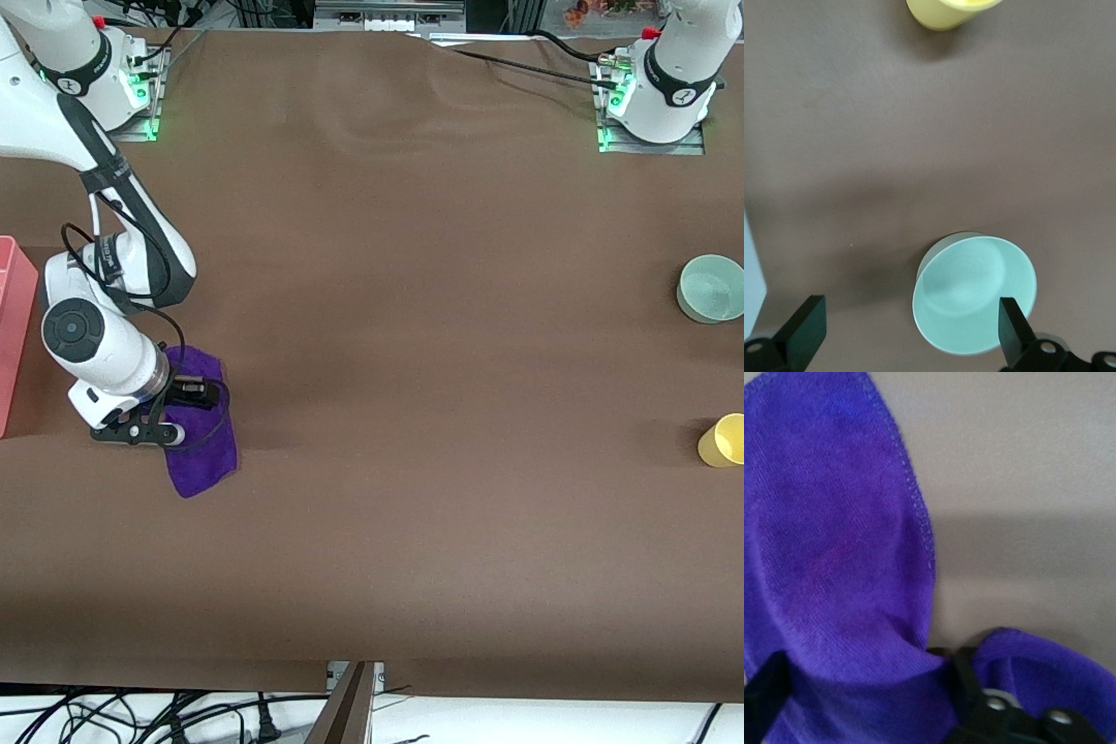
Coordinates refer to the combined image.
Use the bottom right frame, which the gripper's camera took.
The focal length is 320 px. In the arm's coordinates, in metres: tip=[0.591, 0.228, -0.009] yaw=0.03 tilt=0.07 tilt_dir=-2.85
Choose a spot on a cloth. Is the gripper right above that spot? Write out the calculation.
Cloth: pixel (827, 539)
Spot straight below the gripper: (872, 664)
Gap right in the image ≈ -0.014 m
Gap up in the image ≈ 0.067 m
Image right, in the arm's axes = (cos(yaw), sin(yaw)) = (cos(0.03), sin(0.03)) = (1.000, 0.030)
Image up, in the arm's axes = (-sin(yaw), cos(yaw)) = (-0.030, 1.000)
Move = gap right × image right + gap up × image up = -0.014 × (1.000, 0.030) + 0.067 × (-0.030, 1.000) = (-0.016, 0.067) m
Target = tip + move = (0.591, 0.228) + (-0.016, 0.067) = (0.575, 0.295) m
Distance to move = √((-0.016)² + 0.067²) = 0.069 m
Lined up (within 0.02 m)? 0.069 ≥ 0.02, so no
